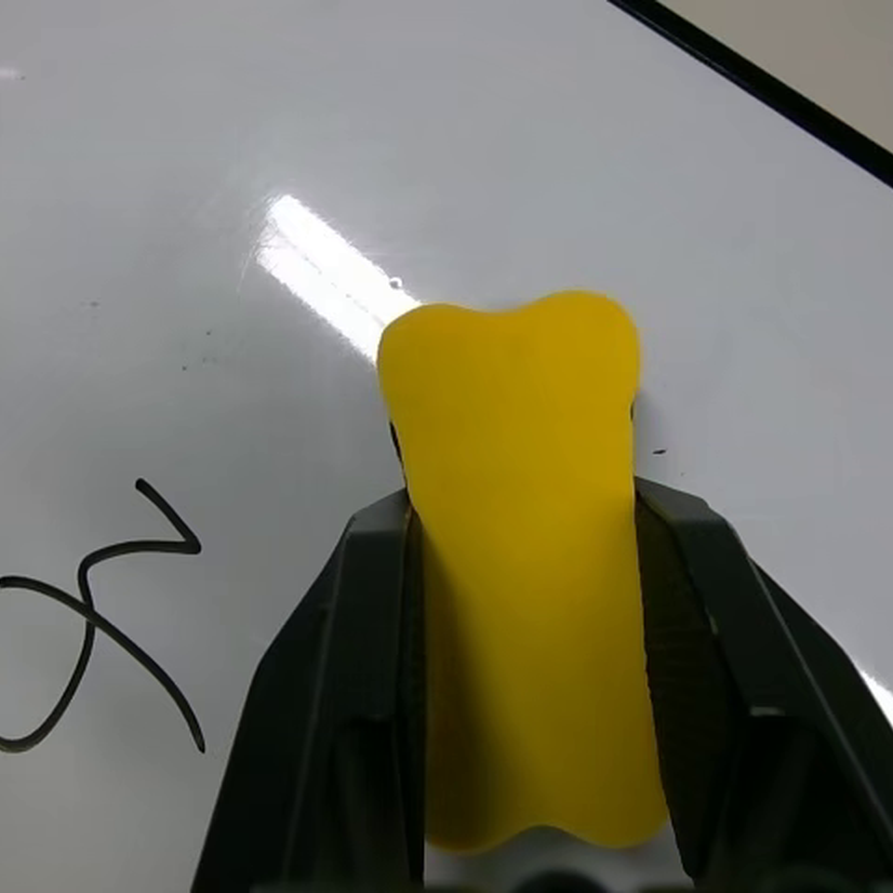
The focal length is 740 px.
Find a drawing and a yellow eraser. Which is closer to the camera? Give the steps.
Drawing: at (186, 547), depth ≈ 12.1 cm
Yellow eraser: at (508, 404), depth ≈ 9.3 cm
Depths: 9.3 < 12.1
Closer: yellow eraser
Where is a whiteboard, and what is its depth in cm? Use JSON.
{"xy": [82, 330], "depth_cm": 13.1}
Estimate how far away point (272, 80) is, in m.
0.136
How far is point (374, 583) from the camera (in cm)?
7.3
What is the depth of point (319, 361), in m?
0.126
